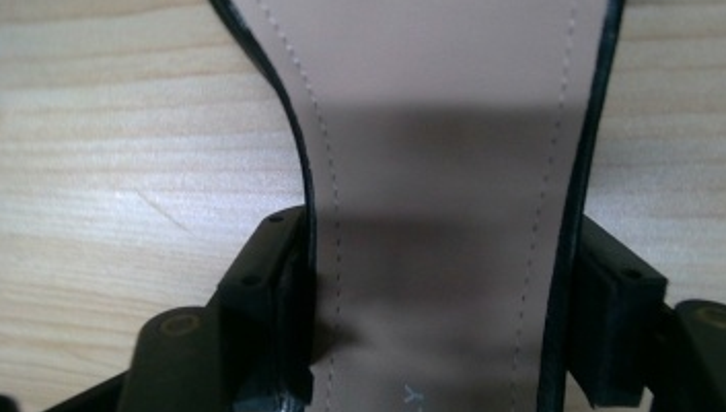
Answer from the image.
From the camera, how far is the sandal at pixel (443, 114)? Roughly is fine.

8 centimeters

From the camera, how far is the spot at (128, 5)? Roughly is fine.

11 centimeters

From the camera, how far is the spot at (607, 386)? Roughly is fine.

7 centimeters

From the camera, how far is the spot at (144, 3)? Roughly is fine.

11 centimeters

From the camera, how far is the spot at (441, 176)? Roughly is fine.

8 centimeters

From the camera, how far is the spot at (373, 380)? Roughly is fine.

7 centimeters

